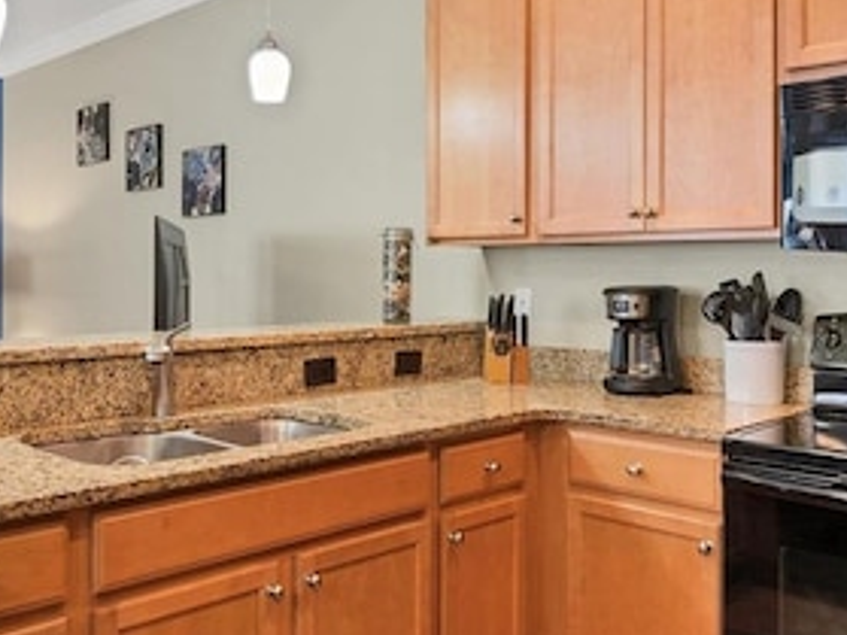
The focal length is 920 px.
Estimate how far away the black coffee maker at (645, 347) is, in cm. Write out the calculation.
Endpoints: (644, 285), (644, 396)
True size ≈ 32.7 cm
Size in pixels = 396 - 285 = 111 px
Distance from the camera = focal length * true size / size in pixels = 920 * 32.7 / 111 = 271.0 cm
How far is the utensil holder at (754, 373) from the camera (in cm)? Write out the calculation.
Endpoints: (754, 340), (754, 405)
True size ≈ 17.7 cm
Size in pixels = 405 - 340 = 65 px
Distance from the camera = focal length * true size / size in pixels = 920 * 17.7 / 65 = 250.5 cm
